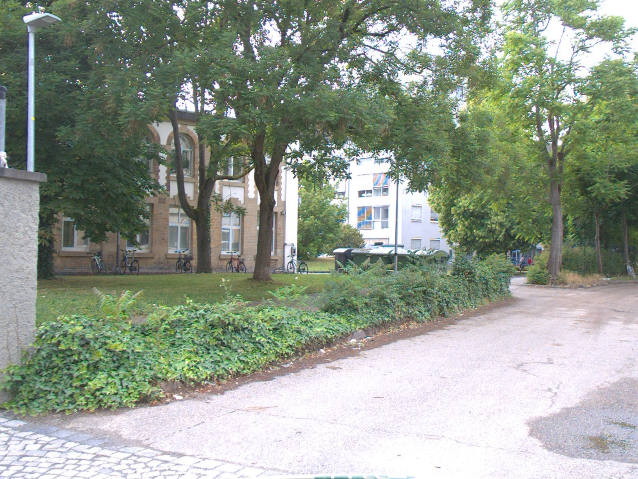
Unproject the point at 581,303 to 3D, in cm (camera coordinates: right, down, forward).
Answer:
(819, 191, 1990)

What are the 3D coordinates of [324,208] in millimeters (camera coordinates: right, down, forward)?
(472, -2341, 51810)

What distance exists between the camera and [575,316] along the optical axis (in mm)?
15849

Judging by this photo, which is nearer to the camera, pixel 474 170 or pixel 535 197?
pixel 474 170

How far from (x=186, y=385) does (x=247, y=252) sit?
93.1 feet

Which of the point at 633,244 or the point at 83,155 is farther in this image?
the point at 633,244

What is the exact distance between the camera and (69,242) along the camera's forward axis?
34283mm

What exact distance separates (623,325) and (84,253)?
75.8 ft

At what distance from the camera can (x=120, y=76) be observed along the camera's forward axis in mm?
11596

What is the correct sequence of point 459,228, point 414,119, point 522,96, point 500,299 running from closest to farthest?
point 414,119
point 500,299
point 522,96
point 459,228

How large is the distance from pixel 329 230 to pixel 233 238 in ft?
62.1

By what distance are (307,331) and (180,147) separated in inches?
1004

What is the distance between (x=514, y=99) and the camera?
88.7 ft

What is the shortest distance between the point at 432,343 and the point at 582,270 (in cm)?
2644

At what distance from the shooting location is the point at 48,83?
565 inches

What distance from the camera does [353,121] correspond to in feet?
40.6

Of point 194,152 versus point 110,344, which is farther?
point 194,152

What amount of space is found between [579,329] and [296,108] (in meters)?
7.09

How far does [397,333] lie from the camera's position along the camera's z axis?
11.1 meters

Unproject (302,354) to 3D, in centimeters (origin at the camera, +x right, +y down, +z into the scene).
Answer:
(-20, 138, 811)

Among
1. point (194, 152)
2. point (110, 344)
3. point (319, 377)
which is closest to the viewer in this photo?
point (110, 344)

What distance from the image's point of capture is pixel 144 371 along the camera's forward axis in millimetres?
5866

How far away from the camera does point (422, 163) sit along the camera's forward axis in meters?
13.4
